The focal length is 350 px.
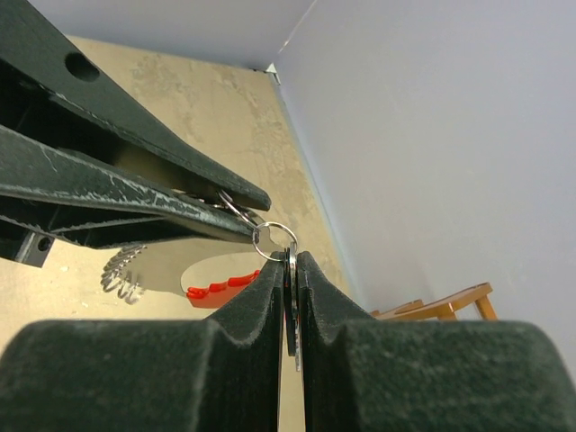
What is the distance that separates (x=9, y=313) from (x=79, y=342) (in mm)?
502

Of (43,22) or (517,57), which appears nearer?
(43,22)

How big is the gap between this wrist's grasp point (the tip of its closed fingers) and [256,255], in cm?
49.0

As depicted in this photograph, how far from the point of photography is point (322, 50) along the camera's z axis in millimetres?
769

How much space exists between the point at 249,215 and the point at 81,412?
118 mm

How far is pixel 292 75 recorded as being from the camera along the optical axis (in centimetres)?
84.9

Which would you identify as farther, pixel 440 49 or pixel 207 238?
pixel 440 49

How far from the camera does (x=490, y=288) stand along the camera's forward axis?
1.417 feet

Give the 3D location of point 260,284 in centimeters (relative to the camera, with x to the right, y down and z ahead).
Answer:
(-1.0, 1.9, 10.3)

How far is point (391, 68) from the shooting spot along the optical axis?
0.648 m

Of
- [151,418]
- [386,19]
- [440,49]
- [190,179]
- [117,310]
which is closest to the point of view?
[151,418]

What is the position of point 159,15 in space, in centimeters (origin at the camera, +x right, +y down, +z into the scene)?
(-25.8, -39.3, 67.0)

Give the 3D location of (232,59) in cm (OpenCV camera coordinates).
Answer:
(-14.7, -38.5, 84.1)

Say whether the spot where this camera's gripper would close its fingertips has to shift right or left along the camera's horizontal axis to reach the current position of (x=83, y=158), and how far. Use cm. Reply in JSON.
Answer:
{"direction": "left", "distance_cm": 6.3}

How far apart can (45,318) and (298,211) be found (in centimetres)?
46.1

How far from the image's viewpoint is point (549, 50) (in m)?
0.464

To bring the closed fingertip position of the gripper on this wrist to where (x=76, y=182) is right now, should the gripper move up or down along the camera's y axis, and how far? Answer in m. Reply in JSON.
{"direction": "up", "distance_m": 0.027}

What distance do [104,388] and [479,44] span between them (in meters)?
0.647

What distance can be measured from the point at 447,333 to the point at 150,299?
53.2 cm

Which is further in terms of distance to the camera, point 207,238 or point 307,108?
point 307,108

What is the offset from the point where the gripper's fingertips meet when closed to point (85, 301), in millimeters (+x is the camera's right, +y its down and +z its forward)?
(-272, 91, 310)

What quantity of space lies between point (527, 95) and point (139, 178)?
21.82 inches

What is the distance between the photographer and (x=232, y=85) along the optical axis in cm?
77.9

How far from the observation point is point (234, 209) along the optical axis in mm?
141

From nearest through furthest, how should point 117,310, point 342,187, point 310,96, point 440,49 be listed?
point 117,310 < point 440,49 < point 342,187 < point 310,96

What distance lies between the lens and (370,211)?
2.334 ft

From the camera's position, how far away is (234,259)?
605 mm
